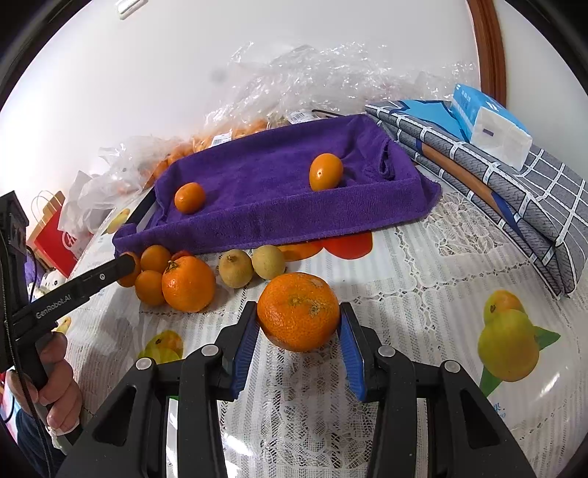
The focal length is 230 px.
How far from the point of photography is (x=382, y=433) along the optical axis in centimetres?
4.0

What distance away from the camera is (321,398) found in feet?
0.33

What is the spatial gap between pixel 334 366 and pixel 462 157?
0.20 m

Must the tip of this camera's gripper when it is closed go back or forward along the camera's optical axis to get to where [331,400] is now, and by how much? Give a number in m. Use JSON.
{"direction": "back", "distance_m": 0.031}

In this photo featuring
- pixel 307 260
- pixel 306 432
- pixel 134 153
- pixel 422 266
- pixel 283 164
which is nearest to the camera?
pixel 306 432

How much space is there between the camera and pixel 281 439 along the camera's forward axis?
87mm

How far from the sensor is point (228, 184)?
0.28m

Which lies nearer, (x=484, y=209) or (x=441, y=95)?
(x=484, y=209)

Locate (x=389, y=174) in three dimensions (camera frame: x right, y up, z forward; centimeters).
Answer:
(8.6, 7.1, 19.3)

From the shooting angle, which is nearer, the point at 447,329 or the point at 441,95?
the point at 447,329

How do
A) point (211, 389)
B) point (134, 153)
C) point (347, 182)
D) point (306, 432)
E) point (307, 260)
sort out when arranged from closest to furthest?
point (211, 389) < point (306, 432) < point (307, 260) < point (347, 182) < point (134, 153)

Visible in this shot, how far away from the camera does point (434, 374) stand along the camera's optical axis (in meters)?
0.06

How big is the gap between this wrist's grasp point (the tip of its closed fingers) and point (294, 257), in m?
0.06

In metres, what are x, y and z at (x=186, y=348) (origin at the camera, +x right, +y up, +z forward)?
(-0.081, -0.071, 0.138)

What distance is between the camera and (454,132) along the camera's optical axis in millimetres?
209

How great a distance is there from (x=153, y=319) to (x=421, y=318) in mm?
207

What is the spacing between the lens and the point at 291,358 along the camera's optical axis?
0.396 ft

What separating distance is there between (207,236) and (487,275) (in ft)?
0.74

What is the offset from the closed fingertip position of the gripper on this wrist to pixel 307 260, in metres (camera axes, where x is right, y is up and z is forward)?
(0.006, 0.029, 0.042)

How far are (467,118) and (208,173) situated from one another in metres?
0.39

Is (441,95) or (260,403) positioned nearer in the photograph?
(260,403)

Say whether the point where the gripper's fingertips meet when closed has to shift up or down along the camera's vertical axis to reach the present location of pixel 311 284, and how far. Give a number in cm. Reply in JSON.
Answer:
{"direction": "up", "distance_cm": 2.0}

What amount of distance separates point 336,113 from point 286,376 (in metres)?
0.37

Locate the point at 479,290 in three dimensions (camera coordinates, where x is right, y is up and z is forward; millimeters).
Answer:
(122, -28, 115)

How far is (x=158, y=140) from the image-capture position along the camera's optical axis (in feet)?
1.20

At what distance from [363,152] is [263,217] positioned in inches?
6.15

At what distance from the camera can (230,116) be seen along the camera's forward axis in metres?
0.40
